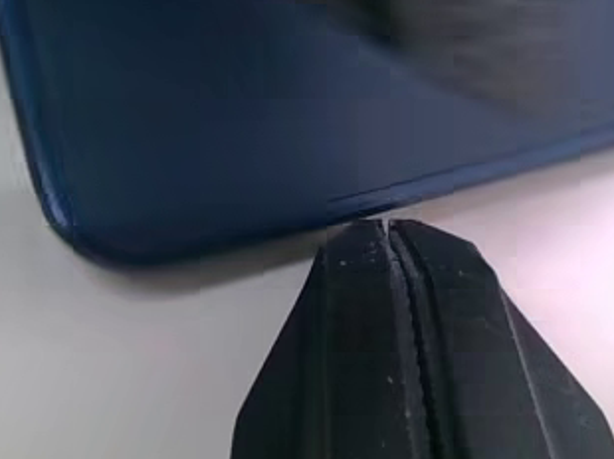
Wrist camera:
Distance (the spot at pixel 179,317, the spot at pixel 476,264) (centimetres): 3.7
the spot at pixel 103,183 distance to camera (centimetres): 9.3
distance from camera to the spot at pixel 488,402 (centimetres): 6.2
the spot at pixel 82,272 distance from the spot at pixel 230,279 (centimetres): 1.8
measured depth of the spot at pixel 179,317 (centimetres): 9.5
